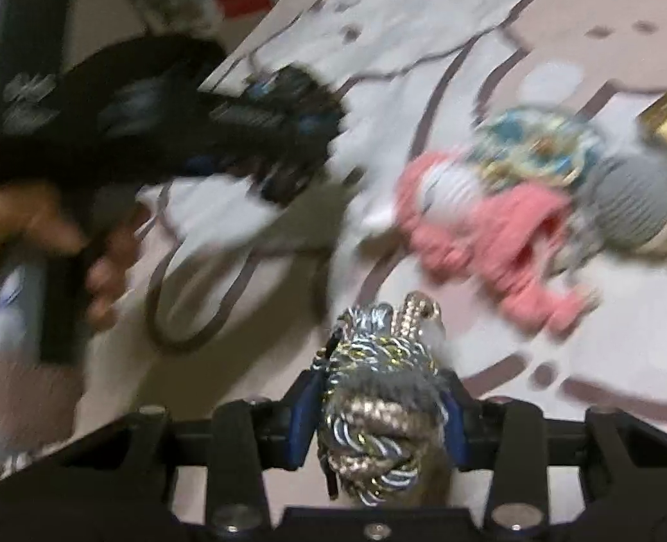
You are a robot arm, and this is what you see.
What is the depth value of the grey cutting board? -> I don't see the grey cutting board anywhere in the frame.
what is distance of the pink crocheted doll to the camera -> I'd estimate 238 mm.
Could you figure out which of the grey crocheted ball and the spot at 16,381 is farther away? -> The grey crocheted ball is deeper.
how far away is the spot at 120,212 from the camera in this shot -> 189 mm, roughly.
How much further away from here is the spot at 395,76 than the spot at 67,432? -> The spot at 395,76 is farther by 242 mm.
